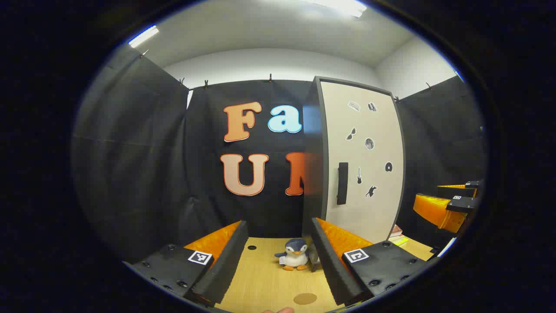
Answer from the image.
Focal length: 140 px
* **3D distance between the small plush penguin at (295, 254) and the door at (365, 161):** 54 cm
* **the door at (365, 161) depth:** 40 cm
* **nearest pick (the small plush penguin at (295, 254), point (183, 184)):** the small plush penguin at (295, 254)
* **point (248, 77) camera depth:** 102 cm
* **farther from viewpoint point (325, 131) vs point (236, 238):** point (325, 131)
